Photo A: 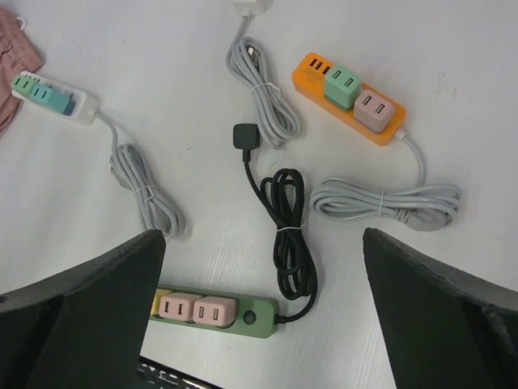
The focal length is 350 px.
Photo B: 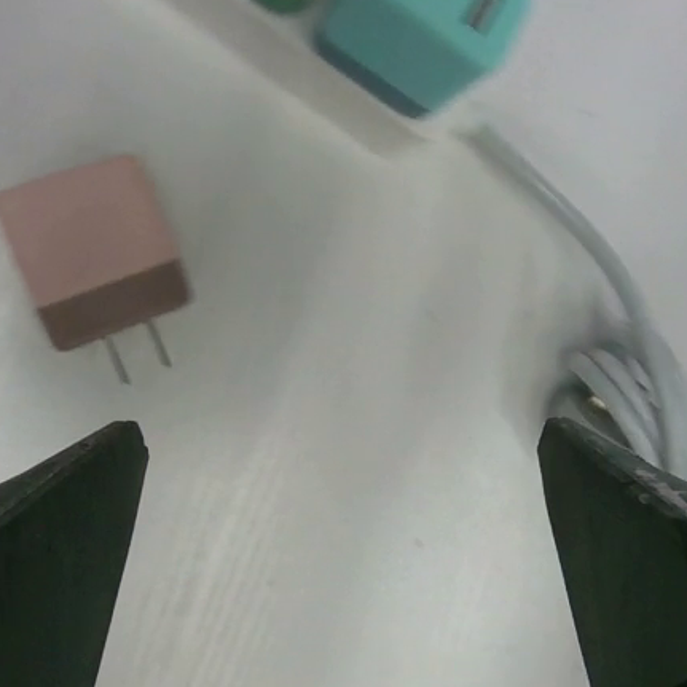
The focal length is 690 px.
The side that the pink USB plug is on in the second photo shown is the left.
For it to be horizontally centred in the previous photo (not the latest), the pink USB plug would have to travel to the left.
